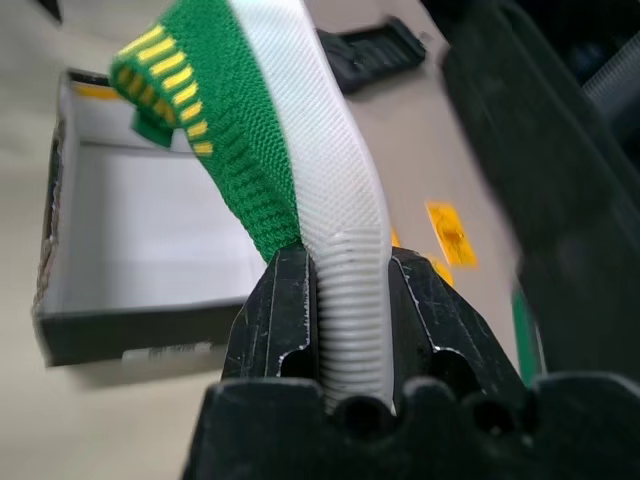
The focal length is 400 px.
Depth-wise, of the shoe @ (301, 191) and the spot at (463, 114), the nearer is the shoe @ (301, 191).
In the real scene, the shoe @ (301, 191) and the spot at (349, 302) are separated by 0.03 metres, point to point.
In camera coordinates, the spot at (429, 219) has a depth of 0.41 metres.
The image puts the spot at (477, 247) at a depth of 0.41 metres.
